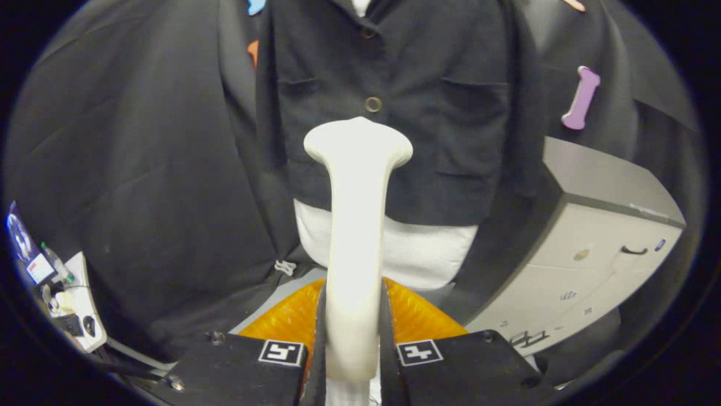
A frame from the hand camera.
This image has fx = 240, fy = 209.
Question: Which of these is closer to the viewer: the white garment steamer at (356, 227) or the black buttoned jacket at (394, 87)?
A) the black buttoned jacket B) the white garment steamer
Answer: B) the white garment steamer

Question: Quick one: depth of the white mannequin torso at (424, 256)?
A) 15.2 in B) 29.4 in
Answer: A) 15.2 in

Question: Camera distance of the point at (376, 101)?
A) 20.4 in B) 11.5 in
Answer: B) 11.5 in

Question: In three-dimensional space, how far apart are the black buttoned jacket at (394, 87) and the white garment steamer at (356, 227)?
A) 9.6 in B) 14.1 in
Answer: A) 9.6 in

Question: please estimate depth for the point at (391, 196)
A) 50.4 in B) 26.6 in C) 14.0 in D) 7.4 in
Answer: C) 14.0 in

